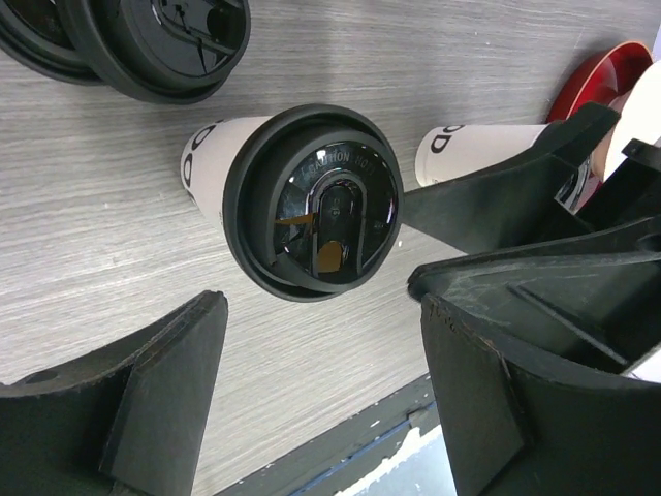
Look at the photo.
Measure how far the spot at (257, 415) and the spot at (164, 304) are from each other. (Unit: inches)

5.8 in

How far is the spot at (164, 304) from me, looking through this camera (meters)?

0.272 m

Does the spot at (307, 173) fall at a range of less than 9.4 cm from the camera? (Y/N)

N

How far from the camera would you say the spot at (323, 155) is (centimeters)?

16.2 cm

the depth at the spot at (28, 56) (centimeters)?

18.6 cm

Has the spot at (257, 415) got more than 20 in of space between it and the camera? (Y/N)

N

